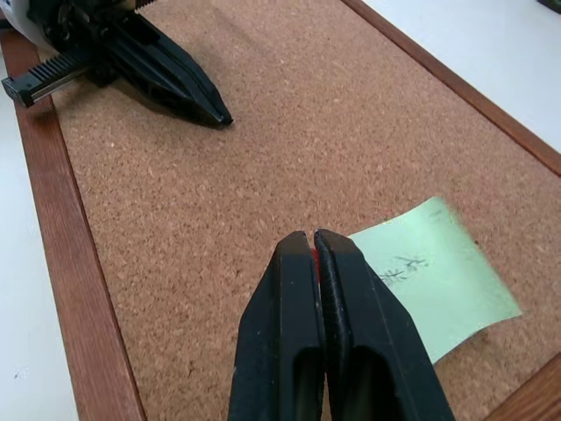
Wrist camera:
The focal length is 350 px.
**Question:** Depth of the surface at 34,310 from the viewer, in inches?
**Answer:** 5.0

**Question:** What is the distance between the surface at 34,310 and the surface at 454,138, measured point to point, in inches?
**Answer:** 9.5

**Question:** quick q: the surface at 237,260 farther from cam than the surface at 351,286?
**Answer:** yep

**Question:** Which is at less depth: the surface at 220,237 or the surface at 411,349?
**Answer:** surface at 411,349

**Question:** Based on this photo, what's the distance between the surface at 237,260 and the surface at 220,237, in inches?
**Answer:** 0.5

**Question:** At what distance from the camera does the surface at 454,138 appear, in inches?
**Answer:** 8.7

